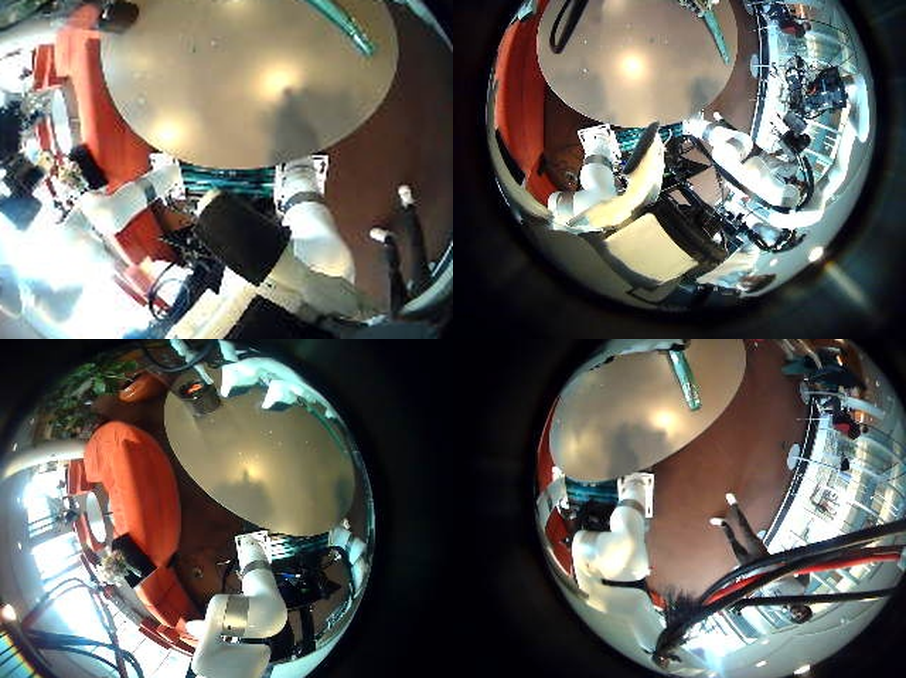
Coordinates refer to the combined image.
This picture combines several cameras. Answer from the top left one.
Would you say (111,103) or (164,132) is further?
(111,103)

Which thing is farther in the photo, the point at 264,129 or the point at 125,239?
the point at 125,239

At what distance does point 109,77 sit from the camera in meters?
0.402

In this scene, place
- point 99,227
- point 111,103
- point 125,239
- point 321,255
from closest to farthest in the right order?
point 321,255 < point 99,227 < point 111,103 < point 125,239

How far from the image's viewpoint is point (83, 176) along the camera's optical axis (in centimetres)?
74.4

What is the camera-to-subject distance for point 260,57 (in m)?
0.266

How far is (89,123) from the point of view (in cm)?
71.6

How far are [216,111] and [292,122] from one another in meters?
0.168

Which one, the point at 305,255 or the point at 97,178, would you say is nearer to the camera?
the point at 305,255

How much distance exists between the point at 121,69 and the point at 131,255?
181.9 centimetres

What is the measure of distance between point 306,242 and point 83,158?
4.083 feet

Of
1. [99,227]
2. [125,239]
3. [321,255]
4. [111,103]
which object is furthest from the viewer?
[125,239]

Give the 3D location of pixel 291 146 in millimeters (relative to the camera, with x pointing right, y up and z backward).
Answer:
(137, 49, -314)

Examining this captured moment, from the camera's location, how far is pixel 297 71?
0.255m

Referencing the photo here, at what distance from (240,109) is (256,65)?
99 mm

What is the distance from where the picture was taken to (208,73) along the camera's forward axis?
0.313 meters

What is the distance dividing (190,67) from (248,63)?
139 mm

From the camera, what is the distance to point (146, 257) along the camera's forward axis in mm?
1535

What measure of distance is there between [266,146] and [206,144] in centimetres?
14.8

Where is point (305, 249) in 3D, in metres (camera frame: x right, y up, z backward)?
(0.102, -0.098, -0.168)

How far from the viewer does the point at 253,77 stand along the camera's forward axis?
28.8 centimetres

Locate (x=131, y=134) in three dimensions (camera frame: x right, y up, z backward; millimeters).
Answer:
(-709, 278, -1011)

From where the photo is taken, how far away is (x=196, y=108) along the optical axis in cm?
35.5
